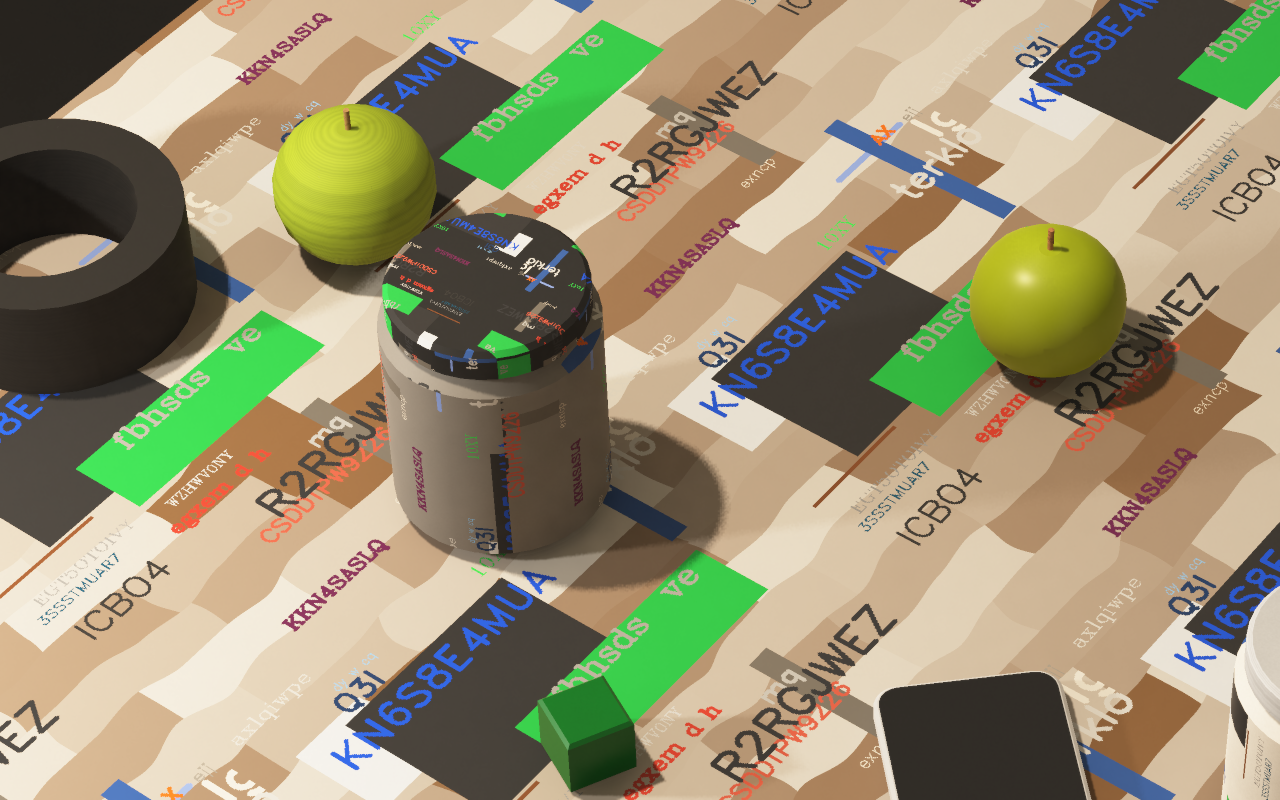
**Question:** what depth is the jar located at (x=495, y=383) at
A rough figure will do. Say it as you would aloud.
**Answer:** One hundred sixty centimetres.

**Question:** Give the depth of pixel (x=636, y=762) relative to the camera. A rough figure will do. Say it as you would aloud.
**Answer:** One hundred fifty-nine centimetres.

**Question:** Estimate the distance between the camera and the cube located at (x=587, y=733). A rough figure will do. Say it as you would aloud.
**Answer:** One hundred fifty-seven centimetres.

**Question:** Identify whichever of pixel (x=85, y=105) and pixel (x=573, y=747) lies farther from the camera.
**Answer:** Pixel (x=85, y=105).

**Question:** Looking at this photo, what's the depth of pixel (x=425, y=440)? A rough figure will do. Say it as you would aloud.
**Answer:** One hundred sixty-three centimetres.

**Question:** depth of pixel (x=1151, y=666)
A rough figure will do. Say it as you would aloud.
**Answer:** One hundred sixty-two centimetres.

